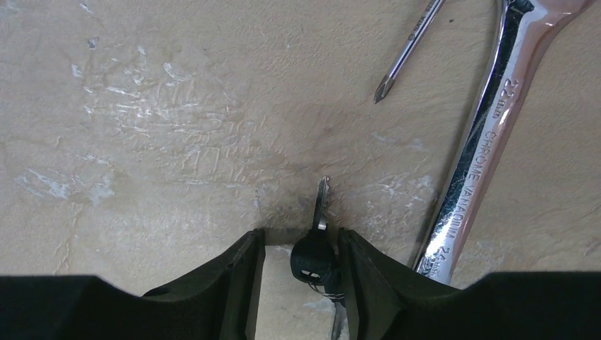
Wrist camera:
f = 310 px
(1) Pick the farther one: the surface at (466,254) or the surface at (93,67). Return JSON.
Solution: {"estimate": "surface at (466,254)"}
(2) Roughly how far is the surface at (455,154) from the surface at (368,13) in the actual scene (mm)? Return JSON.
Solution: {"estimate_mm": 73}
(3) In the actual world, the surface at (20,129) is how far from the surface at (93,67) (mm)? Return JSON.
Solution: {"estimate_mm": 46}
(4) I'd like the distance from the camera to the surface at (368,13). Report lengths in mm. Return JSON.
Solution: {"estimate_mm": 123}
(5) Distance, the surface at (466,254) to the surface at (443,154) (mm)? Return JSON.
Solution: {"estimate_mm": 57}
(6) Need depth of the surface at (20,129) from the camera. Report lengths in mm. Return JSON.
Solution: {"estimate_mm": 137}
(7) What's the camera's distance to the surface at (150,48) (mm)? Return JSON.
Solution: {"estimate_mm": 127}
